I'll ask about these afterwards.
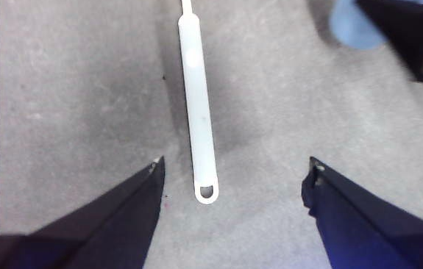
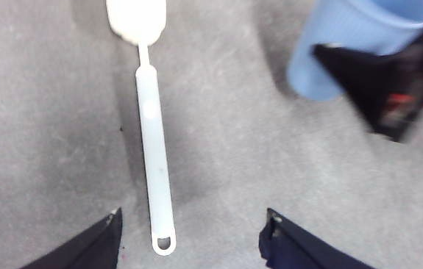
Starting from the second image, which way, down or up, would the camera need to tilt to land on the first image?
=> Down.
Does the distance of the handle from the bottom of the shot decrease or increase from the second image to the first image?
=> Increase.
